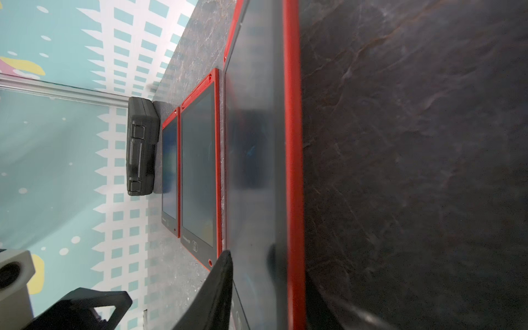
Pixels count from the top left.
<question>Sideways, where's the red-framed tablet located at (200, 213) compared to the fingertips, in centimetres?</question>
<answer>Roughly 8.1 centimetres to the left.</answer>
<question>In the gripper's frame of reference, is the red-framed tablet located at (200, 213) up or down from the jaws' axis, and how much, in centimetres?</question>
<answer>The gripper should go 8.4 centimetres down.</answer>
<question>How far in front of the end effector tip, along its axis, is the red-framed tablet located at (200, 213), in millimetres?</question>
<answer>130 millimetres.</answer>
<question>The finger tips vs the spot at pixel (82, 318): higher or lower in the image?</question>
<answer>In the image, the finger tips appear higher than the spot at pixel (82, 318).</answer>
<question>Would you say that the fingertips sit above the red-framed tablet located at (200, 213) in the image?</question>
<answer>No.</answer>
